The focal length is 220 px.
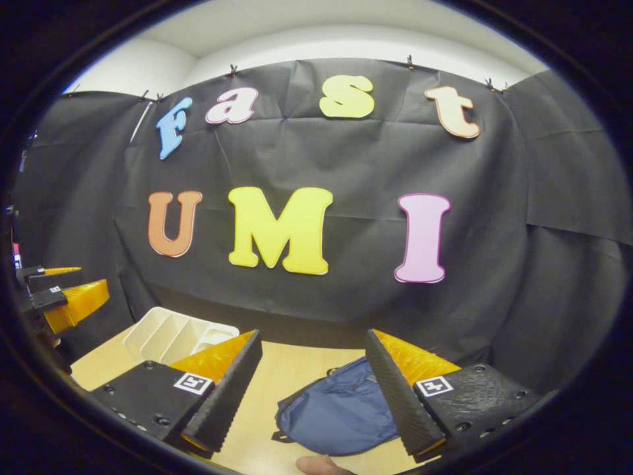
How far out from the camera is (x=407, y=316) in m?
0.666

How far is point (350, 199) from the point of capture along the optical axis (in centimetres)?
66.1

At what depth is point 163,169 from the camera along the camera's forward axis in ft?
2.353

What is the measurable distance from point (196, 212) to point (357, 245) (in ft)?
1.953

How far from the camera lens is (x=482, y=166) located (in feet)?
1.833

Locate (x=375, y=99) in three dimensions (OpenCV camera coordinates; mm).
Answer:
(207, -557, 603)

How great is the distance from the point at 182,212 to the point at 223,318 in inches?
19.57

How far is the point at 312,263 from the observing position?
0.699 metres

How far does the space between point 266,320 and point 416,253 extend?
59.9 centimetres

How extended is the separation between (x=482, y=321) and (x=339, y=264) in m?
0.647

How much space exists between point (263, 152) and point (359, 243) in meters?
0.476

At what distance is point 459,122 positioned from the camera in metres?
0.547

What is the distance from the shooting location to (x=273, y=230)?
2.331 ft

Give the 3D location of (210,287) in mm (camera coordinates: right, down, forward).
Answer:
(-401, 204, 727)

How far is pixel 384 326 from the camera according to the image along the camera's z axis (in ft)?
2.253

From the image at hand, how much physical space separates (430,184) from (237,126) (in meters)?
0.724

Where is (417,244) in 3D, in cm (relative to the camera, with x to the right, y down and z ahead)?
(31.7, 1.8, 63.5)

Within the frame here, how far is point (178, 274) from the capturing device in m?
0.737
